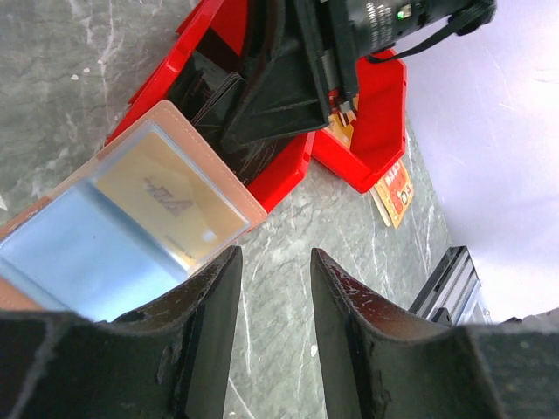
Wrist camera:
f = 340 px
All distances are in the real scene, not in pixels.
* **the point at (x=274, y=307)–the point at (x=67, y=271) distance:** 17.5 centimetres
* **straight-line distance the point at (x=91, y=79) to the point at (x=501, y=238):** 69.4 centimetres
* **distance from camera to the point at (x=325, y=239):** 38.1 centimetres
